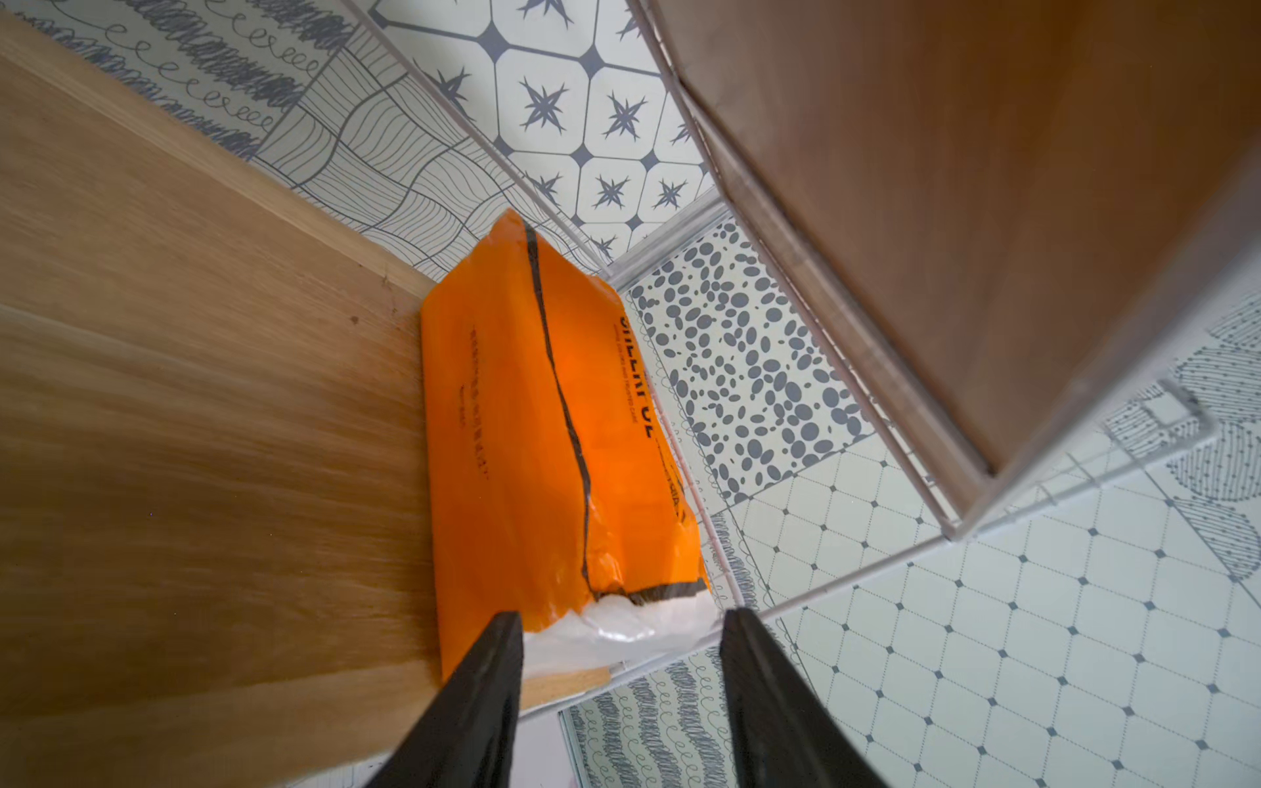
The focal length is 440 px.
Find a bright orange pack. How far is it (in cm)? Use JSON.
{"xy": [545, 424], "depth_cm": 13.8}
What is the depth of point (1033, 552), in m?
0.399
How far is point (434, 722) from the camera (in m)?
0.065
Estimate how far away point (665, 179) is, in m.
0.553
